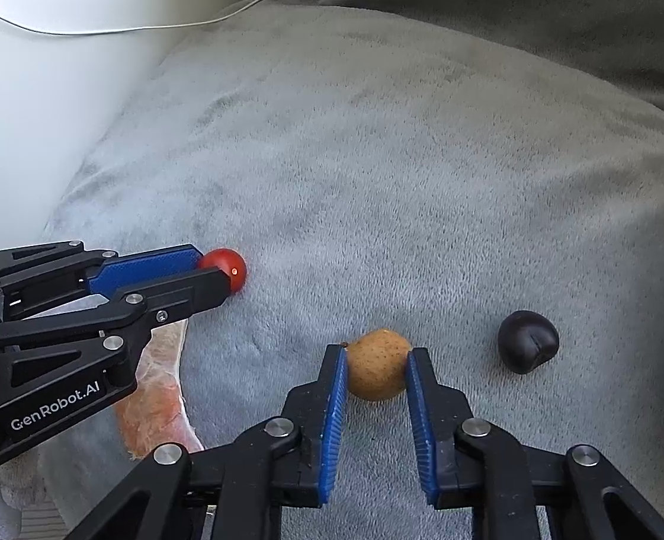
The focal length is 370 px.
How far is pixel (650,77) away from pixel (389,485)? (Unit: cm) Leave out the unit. 27.5
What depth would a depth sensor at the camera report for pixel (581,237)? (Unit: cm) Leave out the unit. 13.1
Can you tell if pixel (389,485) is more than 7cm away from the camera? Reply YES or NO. YES
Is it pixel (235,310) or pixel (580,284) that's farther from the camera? pixel (235,310)
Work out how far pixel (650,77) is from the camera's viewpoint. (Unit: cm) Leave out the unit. 14.1
